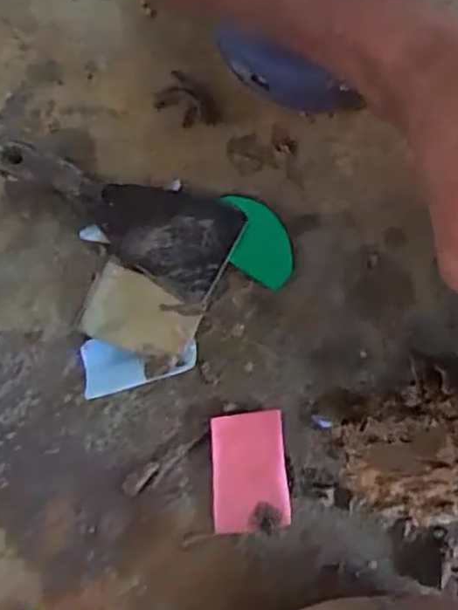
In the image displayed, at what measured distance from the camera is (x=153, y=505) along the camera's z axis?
18.07 inches

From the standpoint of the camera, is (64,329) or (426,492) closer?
(426,492)

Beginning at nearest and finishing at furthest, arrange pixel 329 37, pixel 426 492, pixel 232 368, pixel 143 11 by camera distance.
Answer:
pixel 329 37
pixel 426 492
pixel 232 368
pixel 143 11

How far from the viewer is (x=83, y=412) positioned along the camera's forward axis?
0.481 meters

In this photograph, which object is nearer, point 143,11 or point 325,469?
point 325,469

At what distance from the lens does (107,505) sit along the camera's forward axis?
1.522 ft

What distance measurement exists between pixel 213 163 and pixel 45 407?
0.662 feet

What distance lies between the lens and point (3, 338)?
0.502m

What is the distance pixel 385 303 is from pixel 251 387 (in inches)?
4.21

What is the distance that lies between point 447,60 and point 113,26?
1.232 ft

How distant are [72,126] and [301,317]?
22.9cm

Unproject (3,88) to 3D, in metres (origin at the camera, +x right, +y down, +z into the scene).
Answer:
(-0.169, -0.170, 0.531)

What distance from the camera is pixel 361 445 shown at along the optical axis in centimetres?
43.1

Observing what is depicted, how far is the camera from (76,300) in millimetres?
491

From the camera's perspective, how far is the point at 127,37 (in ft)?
1.707

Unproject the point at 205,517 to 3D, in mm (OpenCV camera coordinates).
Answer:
(-10, 133, 454)

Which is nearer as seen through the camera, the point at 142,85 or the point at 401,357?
the point at 401,357

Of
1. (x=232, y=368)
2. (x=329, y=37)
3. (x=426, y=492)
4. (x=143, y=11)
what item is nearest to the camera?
(x=329, y=37)

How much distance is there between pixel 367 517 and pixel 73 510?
18.8 cm

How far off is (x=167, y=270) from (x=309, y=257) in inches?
3.90

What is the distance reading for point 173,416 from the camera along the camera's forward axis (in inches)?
18.37

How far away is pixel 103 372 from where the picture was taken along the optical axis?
478mm

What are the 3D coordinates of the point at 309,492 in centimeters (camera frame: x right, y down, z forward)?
(5.5, 11.8, 44.0)
